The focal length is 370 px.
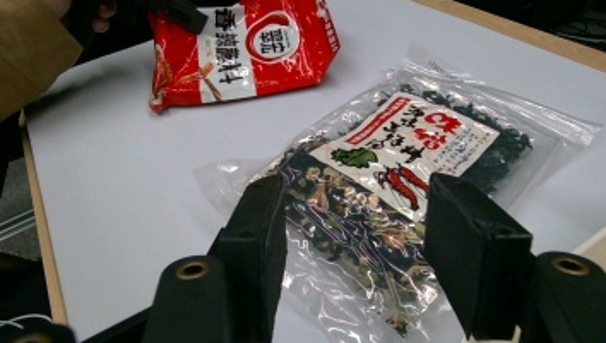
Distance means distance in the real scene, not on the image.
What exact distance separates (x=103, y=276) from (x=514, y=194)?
0.30 meters

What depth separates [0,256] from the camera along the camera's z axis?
0.38 metres

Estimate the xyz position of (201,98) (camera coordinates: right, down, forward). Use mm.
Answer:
(-108, -77, 403)

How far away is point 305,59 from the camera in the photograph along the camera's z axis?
1.299 ft

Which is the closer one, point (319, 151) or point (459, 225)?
point (459, 225)

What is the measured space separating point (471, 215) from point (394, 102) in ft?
0.90

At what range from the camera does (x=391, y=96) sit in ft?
1.14

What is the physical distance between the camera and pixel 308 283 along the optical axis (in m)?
0.23

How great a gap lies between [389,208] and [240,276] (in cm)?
18.6

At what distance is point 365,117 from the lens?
33.1cm

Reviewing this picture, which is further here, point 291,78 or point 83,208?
point 291,78

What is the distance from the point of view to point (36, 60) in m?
0.40

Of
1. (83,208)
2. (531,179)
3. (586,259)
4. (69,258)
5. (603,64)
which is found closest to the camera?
(586,259)

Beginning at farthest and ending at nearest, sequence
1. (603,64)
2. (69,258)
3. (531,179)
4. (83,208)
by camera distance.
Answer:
(603,64) → (83,208) → (69,258) → (531,179)

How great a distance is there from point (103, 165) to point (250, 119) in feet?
0.47

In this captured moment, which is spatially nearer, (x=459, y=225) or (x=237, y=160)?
(x=459, y=225)

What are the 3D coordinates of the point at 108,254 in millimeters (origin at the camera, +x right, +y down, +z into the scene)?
(-145, 62, 285)

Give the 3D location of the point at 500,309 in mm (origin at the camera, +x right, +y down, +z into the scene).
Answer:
(39, 27, 71)

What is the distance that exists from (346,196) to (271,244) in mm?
182

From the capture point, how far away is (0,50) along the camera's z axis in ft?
1.22

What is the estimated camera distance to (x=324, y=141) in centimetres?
30.9

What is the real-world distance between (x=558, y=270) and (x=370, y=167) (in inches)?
8.31

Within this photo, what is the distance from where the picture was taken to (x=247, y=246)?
0.236ft
